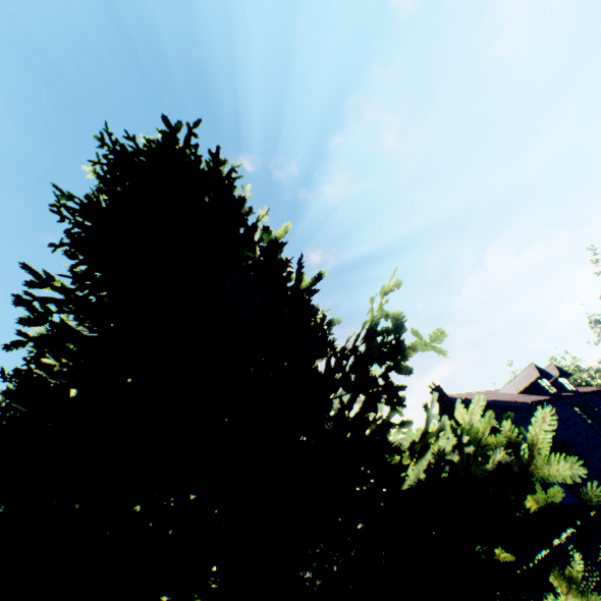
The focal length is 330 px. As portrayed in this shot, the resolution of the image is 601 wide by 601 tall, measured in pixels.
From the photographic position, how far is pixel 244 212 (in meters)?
5.95

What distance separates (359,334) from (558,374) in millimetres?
38313

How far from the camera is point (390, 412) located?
3270mm

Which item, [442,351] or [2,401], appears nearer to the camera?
[442,351]

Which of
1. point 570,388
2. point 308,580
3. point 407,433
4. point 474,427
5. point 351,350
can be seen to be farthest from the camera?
point 308,580

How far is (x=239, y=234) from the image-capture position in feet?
19.9

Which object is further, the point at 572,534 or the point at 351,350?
the point at 572,534

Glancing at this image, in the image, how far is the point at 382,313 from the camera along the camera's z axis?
8.49 ft

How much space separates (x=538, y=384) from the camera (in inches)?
1140

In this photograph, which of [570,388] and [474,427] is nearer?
[474,427]

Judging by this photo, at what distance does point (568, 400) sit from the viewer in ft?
92.4

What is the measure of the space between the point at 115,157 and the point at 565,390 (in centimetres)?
4004

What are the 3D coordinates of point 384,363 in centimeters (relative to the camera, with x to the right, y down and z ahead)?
(64, 47, 247)

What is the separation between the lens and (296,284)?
75.2 inches

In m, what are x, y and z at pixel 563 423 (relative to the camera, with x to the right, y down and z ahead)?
(19.82, 9.20, 24.48)

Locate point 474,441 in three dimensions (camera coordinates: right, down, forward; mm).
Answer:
(1082, 874, 2032)

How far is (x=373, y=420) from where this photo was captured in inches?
128

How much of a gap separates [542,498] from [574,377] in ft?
245

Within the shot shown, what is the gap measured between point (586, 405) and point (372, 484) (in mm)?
36536

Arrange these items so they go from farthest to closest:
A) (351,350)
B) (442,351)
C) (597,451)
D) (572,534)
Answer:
(597,451), (572,534), (351,350), (442,351)

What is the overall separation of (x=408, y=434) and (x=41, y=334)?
1179 cm

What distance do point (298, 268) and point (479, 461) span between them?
5.10 feet

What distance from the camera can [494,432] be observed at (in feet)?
10.00
